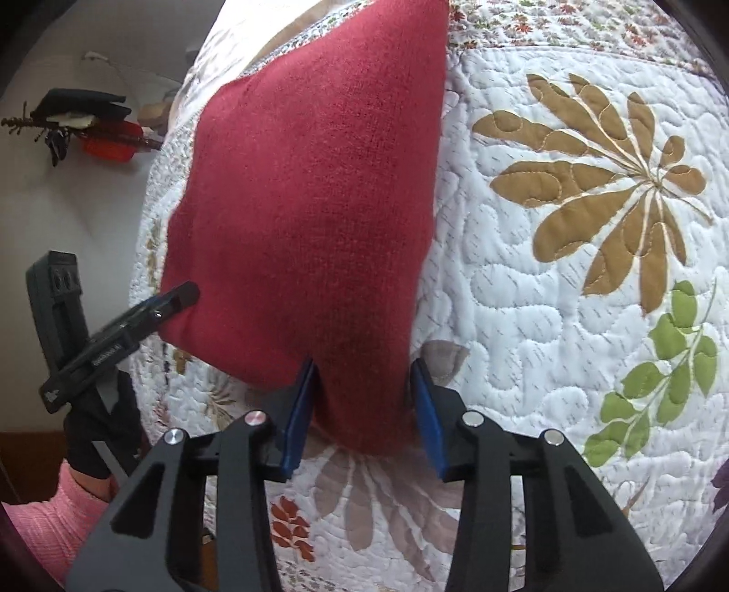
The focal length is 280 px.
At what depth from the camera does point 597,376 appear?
8.3 cm

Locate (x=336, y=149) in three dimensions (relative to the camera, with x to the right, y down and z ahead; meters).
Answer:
(-0.012, -0.059, 0.099)

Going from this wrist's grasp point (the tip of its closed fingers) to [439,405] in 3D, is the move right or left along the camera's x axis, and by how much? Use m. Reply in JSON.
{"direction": "right", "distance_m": 0.023}

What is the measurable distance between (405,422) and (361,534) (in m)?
0.116

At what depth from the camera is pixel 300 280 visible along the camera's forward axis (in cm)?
11.5

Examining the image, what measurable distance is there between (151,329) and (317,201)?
0.151 meters

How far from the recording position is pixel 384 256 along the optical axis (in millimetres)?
100

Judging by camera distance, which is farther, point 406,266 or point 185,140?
point 185,140

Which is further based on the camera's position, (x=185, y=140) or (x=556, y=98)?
(x=185, y=140)

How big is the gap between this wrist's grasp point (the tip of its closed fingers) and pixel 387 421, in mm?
24

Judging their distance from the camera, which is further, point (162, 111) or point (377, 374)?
point (162, 111)

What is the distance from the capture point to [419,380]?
10.1 cm

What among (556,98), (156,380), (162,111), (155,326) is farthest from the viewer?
(162,111)

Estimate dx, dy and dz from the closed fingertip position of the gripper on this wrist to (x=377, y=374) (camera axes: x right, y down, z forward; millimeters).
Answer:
(4, -6, -19)

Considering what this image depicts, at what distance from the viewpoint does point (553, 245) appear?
99mm

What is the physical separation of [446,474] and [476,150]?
0.459 feet

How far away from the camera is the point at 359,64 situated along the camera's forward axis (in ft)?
0.305

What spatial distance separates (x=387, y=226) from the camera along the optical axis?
0.322 feet

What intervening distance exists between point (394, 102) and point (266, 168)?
0.075 metres

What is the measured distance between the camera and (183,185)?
1.050 feet

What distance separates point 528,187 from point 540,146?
0.085 feet

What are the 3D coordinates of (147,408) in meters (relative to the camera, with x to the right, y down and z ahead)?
(-0.421, 0.211, 0.386)

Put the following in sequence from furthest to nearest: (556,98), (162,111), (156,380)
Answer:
(162,111)
(156,380)
(556,98)

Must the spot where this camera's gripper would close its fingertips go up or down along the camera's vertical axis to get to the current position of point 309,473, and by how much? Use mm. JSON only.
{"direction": "down", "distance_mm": 92}

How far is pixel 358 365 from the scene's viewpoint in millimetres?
110

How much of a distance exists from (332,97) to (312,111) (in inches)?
0.56

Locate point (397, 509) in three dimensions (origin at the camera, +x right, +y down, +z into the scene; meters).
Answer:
(0.019, 0.128, 0.134)
